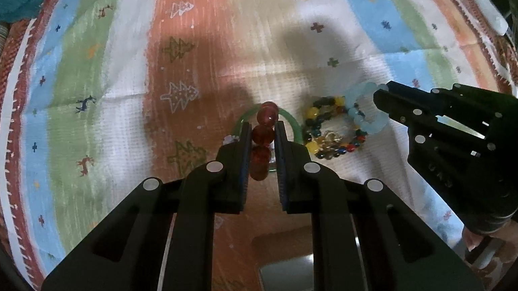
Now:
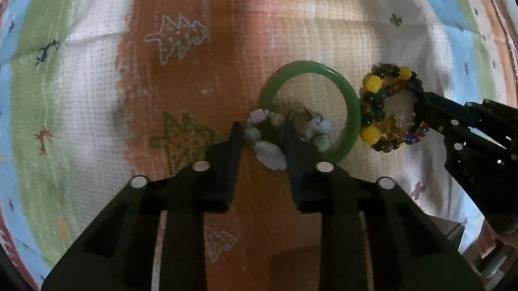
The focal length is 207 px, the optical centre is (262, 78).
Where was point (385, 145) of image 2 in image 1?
[325, 154]
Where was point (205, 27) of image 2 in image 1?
[196, 89]
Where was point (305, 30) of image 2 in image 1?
[259, 84]
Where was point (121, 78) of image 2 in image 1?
[147, 122]
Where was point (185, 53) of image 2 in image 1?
[186, 105]
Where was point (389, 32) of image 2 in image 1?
[326, 74]
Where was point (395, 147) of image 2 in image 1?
[335, 156]
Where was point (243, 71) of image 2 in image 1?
[221, 114]
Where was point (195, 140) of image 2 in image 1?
[194, 156]
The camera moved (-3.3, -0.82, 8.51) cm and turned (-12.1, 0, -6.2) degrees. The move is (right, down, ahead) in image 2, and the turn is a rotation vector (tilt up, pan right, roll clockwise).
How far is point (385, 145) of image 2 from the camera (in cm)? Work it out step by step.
Match in image 1: (325, 154)
Lens distortion: too large to triangulate
Estimated depth: about 13.5 cm
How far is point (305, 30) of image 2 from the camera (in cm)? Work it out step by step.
Match in image 1: (259, 84)
Lens distortion: small
Corrected for the turn = (259, 84) rotated by (12.1, 0, 6.2) degrees = (261, 40)
Shift in x = 261 - 305 = -44 px
Pixels from centre = 261 - 262 = -1 px
Depth = (focal length * move right - pixels from centre * move ahead) / shift = (207 * (-3.3) - (-1) * 8.51) / (-44) = (-683.1 - (-8.51)) / (-44) = -674.59 / (-44) = 15.3 cm
